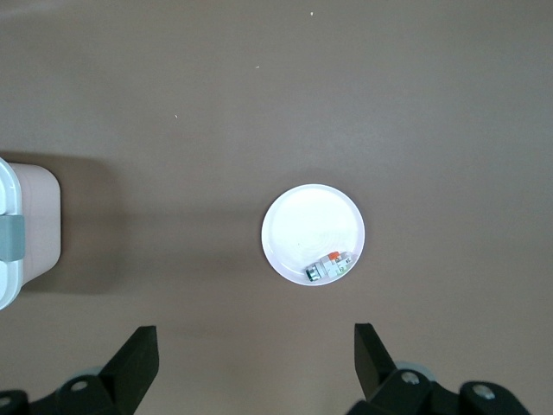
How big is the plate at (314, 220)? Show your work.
Physical size ≈ 18.5 cm
Opposite edges: (261, 235), (364, 235)
Size in the image = 364 - 261 = 103 px
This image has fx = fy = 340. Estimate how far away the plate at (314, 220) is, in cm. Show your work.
Depth = focal length * physical size / size in the image = 340 * 18.5 / 103 = 61.1 cm
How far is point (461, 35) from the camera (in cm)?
57.3
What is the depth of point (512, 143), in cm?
59.3
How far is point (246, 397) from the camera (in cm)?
65.4
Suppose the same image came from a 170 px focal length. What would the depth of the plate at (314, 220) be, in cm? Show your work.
Depth = focal length * physical size / size in the image = 170 * 18.5 / 103 = 30.5 cm
